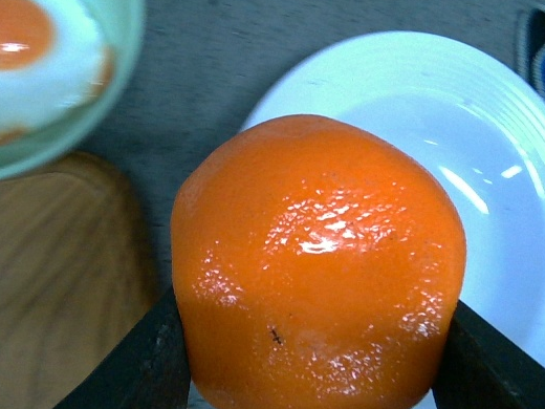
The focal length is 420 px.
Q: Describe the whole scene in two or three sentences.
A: A shiny, rounded orange object fills the middle of the view, with dark gripper parts on either side of it near the bottom. Behind it on a dark grey surface are a white plate on the right and a brown wooden item on the left. A pale green bowl at the top left holds what looks like a fried egg.
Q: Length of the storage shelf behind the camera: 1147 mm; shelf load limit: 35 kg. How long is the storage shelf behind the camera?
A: The storage shelf is 1147 mm long.
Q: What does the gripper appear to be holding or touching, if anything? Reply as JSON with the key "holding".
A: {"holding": "a shiny, rounded orange object"}
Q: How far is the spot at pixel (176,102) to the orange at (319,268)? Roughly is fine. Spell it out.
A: sixteen centimetres
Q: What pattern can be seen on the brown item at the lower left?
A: Wood grain lines
